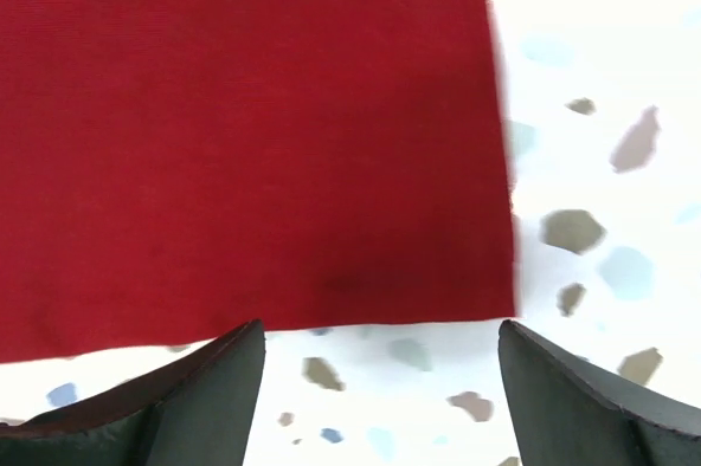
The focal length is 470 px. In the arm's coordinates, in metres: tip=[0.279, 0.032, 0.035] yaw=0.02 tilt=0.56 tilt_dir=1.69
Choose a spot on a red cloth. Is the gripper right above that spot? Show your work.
Red cloth: at (224, 156)
Where the gripper would land: (385, 303)
Error right in the picture ~ -0.054 m
Error up in the picture ~ 0.054 m
Picture right, in the arm's axes = (cos(yaw), sin(yaw)) = (cos(0.02), sin(0.02)) = (1.000, 0.020)
Picture up, in the arm's axes = (-sin(yaw), cos(yaw)) = (-0.020, 1.000)
Move = error right * picture right + error up * picture up = -0.054 * (1.000, 0.020) + 0.054 * (-0.020, 1.000) = (-0.055, 0.053) m
Target = tip + move = (0.279, 0.032) + (-0.055, 0.053) = (0.224, 0.085) m
Length of the move = sqrt((-0.055)**2 + 0.053**2) = 0.076 m
Lined up (within 0.02 m)? 0.076 >= 0.02, so no
